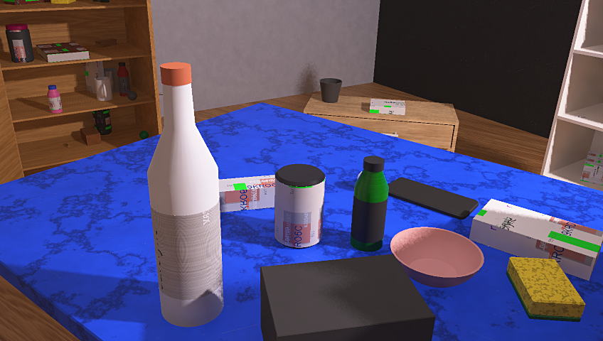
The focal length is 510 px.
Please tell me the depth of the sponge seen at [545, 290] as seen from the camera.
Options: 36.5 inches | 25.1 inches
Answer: 25.1 inches
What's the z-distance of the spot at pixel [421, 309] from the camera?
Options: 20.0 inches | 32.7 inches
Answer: 20.0 inches
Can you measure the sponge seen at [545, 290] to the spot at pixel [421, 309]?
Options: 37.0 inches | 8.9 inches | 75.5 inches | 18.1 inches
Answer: 8.9 inches
